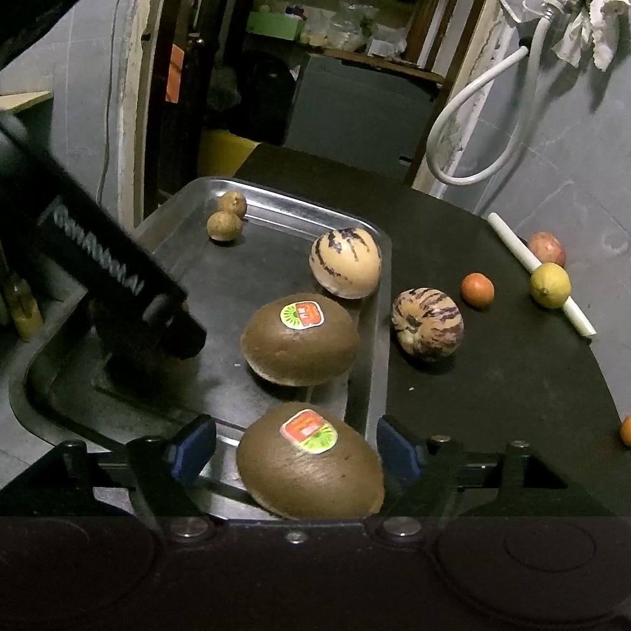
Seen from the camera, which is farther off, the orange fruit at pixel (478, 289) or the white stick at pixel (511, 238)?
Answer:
Probably the white stick.
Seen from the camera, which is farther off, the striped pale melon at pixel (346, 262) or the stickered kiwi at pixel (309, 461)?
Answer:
Probably the striped pale melon.
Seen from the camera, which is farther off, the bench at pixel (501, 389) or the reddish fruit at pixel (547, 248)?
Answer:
Probably the reddish fruit.
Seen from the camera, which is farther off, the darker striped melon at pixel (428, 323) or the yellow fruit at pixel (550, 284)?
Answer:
Probably the yellow fruit.
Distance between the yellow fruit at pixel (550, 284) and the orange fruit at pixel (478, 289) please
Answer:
Approximately 0.127m.
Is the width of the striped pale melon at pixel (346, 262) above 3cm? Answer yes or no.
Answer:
Yes
